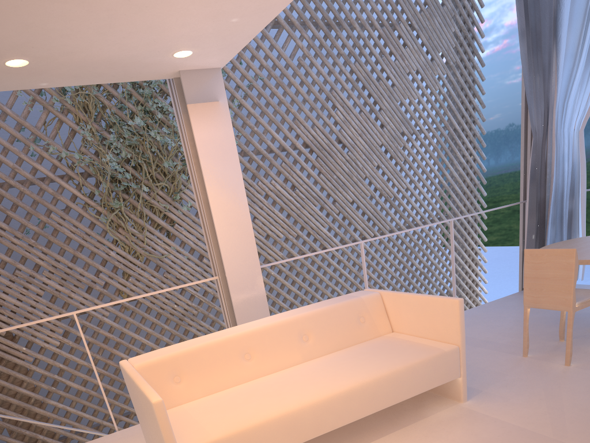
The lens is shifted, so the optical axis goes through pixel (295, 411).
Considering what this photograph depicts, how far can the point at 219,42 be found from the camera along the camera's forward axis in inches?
54.8

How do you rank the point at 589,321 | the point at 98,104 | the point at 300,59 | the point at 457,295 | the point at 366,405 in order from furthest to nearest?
the point at 457,295 → the point at 300,59 → the point at 98,104 → the point at 589,321 → the point at 366,405

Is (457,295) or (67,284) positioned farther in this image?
(457,295)

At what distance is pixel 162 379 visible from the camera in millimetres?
1448

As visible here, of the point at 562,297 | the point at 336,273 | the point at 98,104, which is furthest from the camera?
the point at 336,273

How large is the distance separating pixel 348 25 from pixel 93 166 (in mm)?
2395

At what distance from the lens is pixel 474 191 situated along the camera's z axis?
4795 mm

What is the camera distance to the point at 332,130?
373cm

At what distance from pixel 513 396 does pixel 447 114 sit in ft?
12.9

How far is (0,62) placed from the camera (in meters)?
1.23

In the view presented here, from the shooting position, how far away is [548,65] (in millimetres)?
2280

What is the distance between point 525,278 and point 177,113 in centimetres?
141

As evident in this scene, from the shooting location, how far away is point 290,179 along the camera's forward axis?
362 centimetres

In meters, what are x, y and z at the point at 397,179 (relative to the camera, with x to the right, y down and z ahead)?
(0.91, -2.06, 4.20)

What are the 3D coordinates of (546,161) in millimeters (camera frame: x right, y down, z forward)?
(1313, -1307, 2475)

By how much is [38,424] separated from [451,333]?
8.68 feet

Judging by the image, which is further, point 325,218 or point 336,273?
point 336,273

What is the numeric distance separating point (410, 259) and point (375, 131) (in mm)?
1138

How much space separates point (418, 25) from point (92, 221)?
3208 mm

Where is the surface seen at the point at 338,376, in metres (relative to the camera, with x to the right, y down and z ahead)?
(0.13, -0.11, 1.41)

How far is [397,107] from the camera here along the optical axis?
13.2 ft

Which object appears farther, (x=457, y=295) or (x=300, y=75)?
(x=457, y=295)

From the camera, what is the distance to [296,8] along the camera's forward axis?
3324mm
